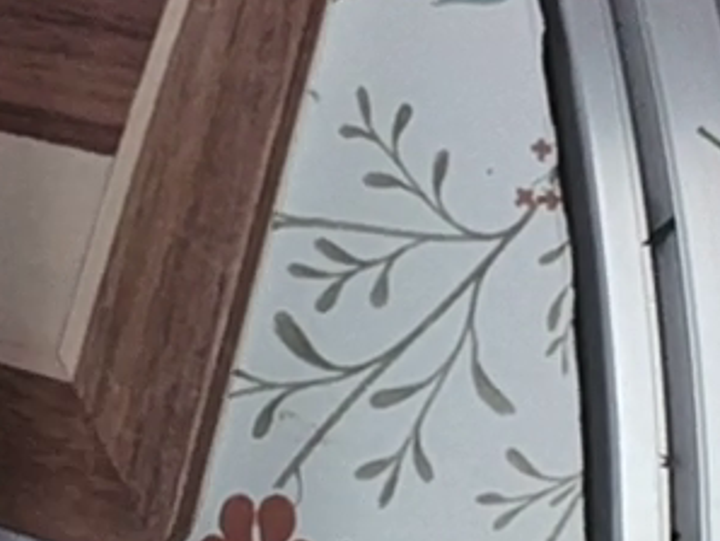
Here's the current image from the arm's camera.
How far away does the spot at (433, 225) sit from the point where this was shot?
146 millimeters

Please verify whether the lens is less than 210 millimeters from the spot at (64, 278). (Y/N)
Y

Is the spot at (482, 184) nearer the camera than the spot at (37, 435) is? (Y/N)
N

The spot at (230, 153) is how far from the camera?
118 millimeters

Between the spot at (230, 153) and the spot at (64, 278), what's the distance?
30 millimeters

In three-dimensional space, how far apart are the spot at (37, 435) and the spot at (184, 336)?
25 millimeters

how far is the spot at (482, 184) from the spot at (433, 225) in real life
12 millimeters

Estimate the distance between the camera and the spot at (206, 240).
114 millimeters

